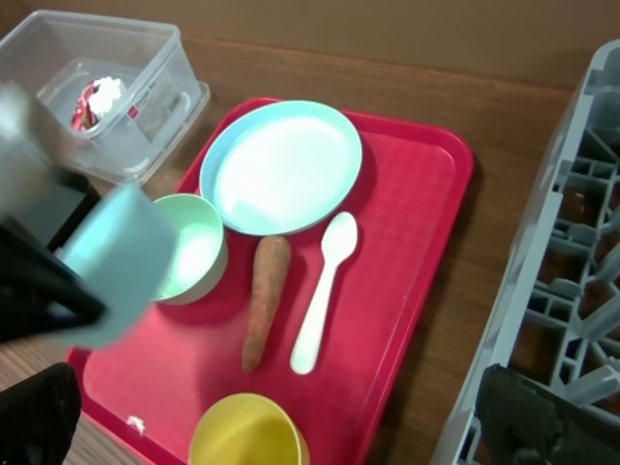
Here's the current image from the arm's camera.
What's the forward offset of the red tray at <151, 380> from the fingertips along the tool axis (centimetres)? 23.0 centimetres
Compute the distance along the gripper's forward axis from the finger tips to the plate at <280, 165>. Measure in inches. 15.8 inches
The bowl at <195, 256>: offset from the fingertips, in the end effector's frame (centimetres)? left by 9.1 centimetres, down by 14.0 centimetres, forward by 32.6 centimetres
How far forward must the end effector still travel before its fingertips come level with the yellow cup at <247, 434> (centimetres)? 14.5 centimetres
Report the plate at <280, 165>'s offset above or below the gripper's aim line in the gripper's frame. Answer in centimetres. down by 6.2 centimetres
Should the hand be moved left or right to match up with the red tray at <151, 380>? left
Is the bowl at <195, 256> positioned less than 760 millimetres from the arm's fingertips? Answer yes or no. yes
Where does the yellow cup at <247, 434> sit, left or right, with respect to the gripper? left
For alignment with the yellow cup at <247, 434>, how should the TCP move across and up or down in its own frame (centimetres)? left by 2.4 centimetres, down by 19.2 centimetres
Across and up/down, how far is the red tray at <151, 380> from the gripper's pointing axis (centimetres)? left by 12.2 centimetres, down by 22.3 centimetres
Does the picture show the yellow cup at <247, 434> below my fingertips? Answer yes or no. yes
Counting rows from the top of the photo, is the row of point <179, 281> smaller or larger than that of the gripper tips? smaller
